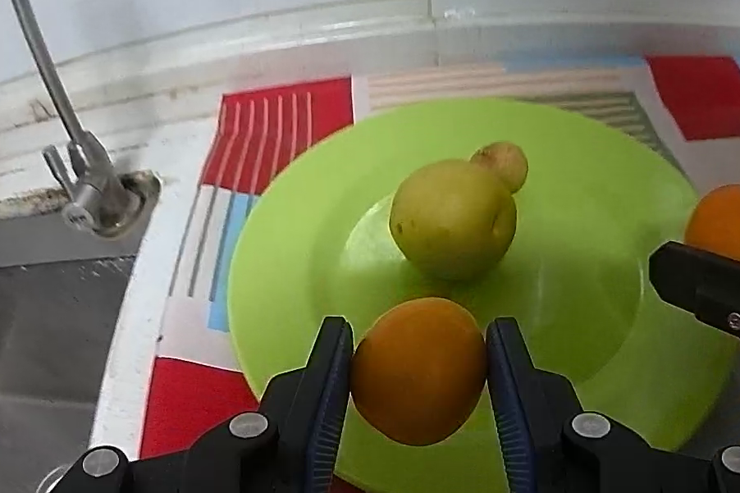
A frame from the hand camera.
* **required jaw opening for the orange fruit at (x=422, y=362):** 1.2 inches
* **more distant of the lime-green plate / the orange fruit at (x=422, y=362):** the lime-green plate
